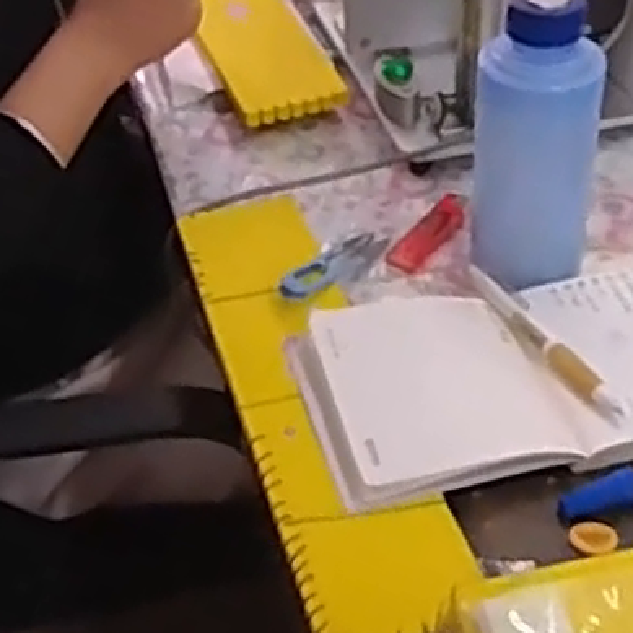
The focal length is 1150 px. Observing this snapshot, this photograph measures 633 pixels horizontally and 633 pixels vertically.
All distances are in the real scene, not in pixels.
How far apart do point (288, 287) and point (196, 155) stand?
0.196m

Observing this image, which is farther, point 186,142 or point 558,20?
point 186,142

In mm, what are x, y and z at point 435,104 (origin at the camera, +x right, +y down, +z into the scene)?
(82, -146, 793)

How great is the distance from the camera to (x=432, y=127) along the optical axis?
79.4 cm

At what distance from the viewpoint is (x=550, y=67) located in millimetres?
600

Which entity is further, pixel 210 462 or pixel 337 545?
pixel 210 462

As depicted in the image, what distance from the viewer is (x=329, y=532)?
0.547 m

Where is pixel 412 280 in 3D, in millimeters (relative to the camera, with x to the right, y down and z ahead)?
(59, -22, 702)

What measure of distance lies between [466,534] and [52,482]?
393 mm

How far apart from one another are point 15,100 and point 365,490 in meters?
0.311

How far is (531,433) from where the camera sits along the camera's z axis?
57.7 centimetres

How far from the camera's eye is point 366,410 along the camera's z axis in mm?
582

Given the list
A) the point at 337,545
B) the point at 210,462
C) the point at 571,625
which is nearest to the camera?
the point at 571,625

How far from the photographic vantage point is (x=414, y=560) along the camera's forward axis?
0.532 metres

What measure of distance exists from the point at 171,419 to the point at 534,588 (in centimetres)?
32.3

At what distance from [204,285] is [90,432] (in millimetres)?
113

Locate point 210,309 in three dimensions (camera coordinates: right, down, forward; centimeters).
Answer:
(-6.3, -0.4, 67.8)

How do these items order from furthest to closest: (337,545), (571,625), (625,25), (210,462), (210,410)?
(210,462)
(625,25)
(210,410)
(337,545)
(571,625)

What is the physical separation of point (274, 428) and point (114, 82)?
0.247 meters

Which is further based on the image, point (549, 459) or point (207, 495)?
point (207, 495)

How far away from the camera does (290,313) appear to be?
2.196 feet

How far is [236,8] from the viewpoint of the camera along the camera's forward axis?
962 millimetres

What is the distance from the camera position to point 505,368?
0.608 meters
